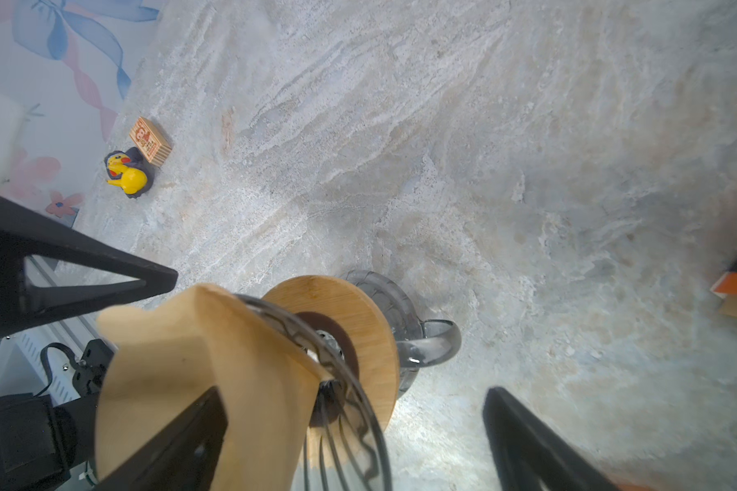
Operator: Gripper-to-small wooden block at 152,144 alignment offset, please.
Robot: 25.6 cm to the left and 3.7 cm up
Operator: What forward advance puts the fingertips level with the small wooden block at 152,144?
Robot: 30.7 cm
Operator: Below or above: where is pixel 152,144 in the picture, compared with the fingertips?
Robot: above
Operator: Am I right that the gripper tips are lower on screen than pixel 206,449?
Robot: no
